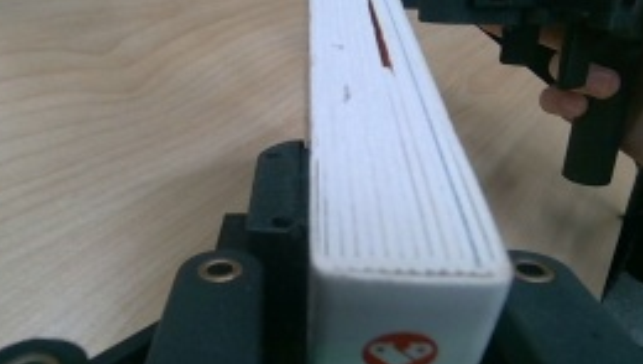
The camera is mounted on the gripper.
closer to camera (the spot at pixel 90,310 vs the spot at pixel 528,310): The spot at pixel 528,310
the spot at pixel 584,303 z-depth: 7 centimetres
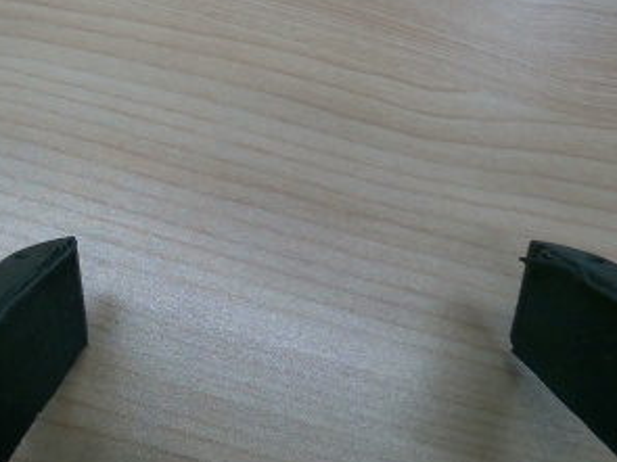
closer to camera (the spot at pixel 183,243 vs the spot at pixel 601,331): The spot at pixel 601,331
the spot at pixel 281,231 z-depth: 11 centimetres
